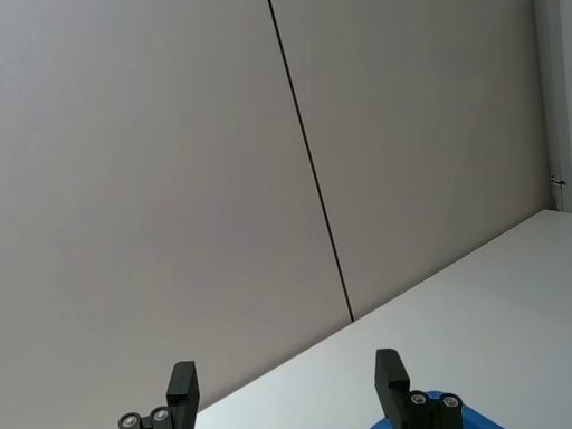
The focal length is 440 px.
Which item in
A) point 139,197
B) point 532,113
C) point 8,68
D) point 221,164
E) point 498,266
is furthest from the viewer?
point 532,113

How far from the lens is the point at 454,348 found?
50.6 centimetres

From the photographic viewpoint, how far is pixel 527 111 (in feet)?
2.400

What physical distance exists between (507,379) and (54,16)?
0.562m

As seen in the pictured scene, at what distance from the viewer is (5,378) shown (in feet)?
1.368

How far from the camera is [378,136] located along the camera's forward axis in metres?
0.596

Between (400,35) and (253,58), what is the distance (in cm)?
21.9

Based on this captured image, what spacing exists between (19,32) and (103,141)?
0.118 m

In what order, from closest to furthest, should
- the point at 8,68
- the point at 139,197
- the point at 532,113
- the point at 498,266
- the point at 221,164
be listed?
the point at 8,68 → the point at 139,197 → the point at 221,164 → the point at 498,266 → the point at 532,113

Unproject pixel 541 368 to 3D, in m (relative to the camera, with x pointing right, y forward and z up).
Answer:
(0.255, 0.447, -0.154)

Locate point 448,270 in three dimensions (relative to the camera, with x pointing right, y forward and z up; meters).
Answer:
(0.241, 0.665, -0.084)

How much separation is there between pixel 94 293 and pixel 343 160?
33.8 centimetres

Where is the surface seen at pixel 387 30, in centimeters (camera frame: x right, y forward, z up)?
(13.1, 58.1, 23.9)

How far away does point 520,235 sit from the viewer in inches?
28.15

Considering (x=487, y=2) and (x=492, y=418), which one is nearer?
(x=492, y=418)

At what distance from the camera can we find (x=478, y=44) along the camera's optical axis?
660mm

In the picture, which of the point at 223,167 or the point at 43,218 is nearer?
the point at 43,218

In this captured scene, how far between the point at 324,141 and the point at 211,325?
0.869ft

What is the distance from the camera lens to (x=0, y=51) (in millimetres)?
383

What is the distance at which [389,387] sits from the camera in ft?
0.539

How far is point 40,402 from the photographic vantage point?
43.5 cm

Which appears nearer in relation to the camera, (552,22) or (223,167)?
(223,167)

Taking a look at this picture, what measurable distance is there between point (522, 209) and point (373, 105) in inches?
14.06
